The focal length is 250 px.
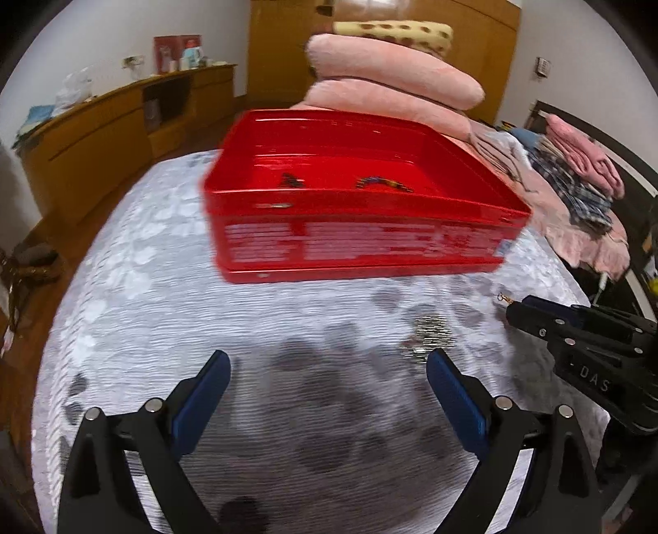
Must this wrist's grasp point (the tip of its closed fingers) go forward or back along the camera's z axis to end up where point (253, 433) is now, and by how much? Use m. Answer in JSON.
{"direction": "back", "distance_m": 0.030}

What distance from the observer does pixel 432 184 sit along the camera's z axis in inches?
11.92

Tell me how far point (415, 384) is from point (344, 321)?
57 mm

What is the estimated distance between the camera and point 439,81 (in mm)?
601

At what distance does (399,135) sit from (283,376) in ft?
1.10

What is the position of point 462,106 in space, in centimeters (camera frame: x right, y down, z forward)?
(49.1, -64.3, 67.3)

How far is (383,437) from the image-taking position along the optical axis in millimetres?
106

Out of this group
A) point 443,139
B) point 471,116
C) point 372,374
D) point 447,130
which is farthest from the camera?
point 471,116

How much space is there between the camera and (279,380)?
4.78 inches

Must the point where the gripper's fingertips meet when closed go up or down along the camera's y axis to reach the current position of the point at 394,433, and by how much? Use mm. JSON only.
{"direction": "down", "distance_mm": 43}

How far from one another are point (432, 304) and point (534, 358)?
99 mm

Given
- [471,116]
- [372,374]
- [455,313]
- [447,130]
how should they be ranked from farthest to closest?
[471,116] → [447,130] → [455,313] → [372,374]

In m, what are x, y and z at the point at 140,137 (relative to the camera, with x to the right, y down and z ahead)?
(-1.204, -0.911, 1.078)

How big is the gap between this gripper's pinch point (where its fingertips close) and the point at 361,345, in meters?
0.02

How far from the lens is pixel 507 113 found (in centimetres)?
203.1

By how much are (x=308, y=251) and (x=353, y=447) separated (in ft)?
0.36

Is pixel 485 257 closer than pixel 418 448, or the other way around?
pixel 418 448

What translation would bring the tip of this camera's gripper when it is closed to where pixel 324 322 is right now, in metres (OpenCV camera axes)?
(-0.003, -0.010, 0.018)

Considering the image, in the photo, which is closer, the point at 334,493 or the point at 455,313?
the point at 334,493

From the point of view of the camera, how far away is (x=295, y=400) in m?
0.12

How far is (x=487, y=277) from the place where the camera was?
0.19 meters

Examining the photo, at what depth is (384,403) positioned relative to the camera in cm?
11.8

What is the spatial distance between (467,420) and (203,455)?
115 millimetres

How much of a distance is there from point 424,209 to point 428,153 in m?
0.23

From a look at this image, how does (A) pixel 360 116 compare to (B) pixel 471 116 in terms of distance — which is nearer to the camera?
(A) pixel 360 116

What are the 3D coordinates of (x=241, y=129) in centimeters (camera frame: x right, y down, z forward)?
(-9.1, -15.5, 21.6)

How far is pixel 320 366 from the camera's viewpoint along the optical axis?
0.425 feet
